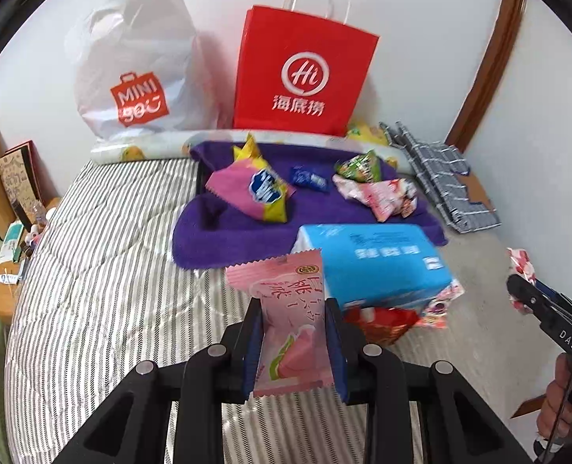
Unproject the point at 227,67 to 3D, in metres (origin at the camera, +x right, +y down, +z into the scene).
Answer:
(-0.121, -0.340, 0.405)

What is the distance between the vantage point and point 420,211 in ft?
1.097

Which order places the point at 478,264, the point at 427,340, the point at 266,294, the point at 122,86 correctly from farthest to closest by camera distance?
the point at 478,264 → the point at 122,86 → the point at 427,340 → the point at 266,294

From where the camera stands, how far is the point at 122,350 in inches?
6.04

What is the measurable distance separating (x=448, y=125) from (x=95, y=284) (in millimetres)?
929

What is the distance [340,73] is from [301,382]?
1.502ft

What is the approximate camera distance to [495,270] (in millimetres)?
331

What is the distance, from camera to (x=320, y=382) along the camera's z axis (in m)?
0.097

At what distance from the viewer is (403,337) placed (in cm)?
21.2

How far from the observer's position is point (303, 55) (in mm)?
335

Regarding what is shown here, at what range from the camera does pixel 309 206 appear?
1.073 feet

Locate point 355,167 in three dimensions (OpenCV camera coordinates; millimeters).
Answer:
(114, -106, 376)

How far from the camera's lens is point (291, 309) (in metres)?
0.112

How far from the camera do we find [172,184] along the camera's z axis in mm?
321

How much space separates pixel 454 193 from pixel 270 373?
537 millimetres

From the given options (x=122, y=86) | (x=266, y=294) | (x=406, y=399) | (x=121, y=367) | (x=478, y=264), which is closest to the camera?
(x=406, y=399)

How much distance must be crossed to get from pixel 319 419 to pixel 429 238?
0.928ft

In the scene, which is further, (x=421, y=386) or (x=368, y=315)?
(x=368, y=315)

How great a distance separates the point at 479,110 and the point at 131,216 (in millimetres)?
912

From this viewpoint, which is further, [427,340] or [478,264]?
[478,264]

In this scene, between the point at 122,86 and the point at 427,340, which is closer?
the point at 427,340

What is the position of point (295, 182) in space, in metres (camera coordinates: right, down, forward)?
(0.013, -0.073, 0.348)

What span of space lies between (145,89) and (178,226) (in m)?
0.256
